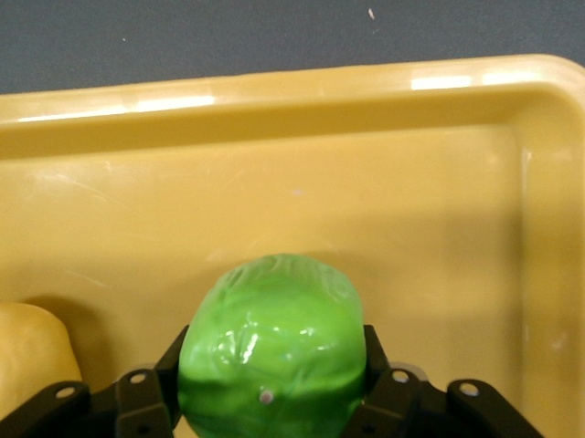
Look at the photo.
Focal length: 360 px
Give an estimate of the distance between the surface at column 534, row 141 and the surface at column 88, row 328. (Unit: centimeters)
24.1 centimeters
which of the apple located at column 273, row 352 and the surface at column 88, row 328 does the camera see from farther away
the surface at column 88, row 328
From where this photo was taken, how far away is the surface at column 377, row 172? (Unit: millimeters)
175 millimeters
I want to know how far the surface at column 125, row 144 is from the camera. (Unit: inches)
6.7 inches
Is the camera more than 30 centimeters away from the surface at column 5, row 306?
no
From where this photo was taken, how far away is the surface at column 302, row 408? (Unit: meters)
0.107 meters
